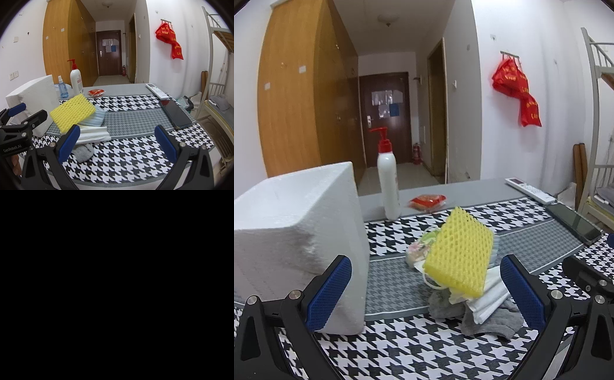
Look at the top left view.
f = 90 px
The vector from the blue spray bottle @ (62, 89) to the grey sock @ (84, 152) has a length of 37.6 cm.
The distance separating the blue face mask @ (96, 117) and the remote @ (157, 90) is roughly 32.6 cm.
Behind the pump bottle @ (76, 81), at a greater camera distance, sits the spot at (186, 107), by 78.9 cm.
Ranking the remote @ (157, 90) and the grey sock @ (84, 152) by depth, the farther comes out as the remote.
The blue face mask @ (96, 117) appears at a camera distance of 24.2 cm.
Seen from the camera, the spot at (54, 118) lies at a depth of 16.3 cm.
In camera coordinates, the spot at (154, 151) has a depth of 17.0 cm.
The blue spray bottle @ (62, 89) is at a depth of 41.4 cm.
